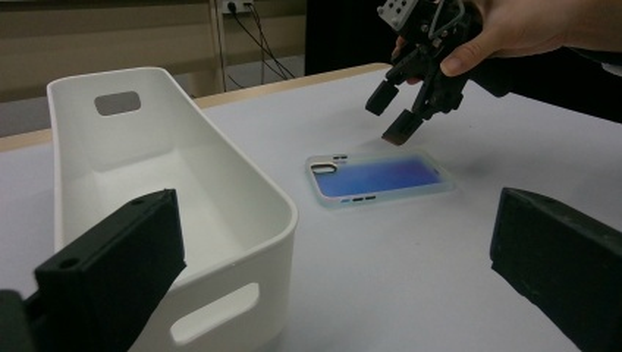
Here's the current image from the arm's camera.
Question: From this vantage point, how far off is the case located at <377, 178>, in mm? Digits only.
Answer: 350

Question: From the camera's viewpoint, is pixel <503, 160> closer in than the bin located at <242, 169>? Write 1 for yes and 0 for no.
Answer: 0

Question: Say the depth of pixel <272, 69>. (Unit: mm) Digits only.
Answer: 1970

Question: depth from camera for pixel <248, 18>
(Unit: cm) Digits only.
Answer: 173.0

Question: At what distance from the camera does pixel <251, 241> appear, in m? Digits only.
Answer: 0.232

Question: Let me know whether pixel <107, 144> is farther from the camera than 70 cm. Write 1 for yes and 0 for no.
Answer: 0

